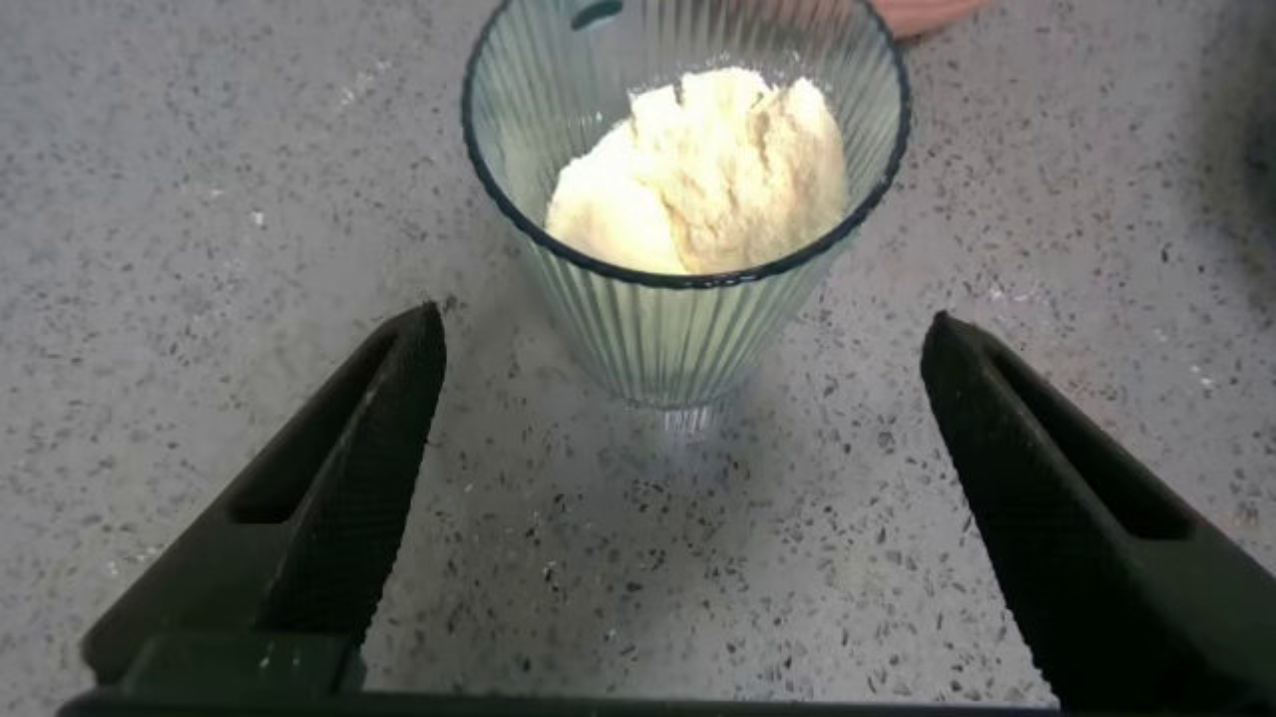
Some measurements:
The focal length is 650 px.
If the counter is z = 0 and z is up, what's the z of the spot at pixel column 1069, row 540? About 4.7 inches
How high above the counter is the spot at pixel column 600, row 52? About 3.3 inches
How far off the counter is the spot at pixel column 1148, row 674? About 5.0 inches
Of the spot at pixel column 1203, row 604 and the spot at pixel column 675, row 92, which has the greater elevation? The spot at pixel column 1203, row 604
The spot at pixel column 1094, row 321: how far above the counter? About 0.0 inches
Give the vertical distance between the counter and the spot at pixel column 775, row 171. About 2.9 inches
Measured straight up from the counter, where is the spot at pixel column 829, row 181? About 3.2 inches
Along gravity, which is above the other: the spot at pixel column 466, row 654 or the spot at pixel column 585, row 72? The spot at pixel column 585, row 72
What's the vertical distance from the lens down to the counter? About 8.1 inches
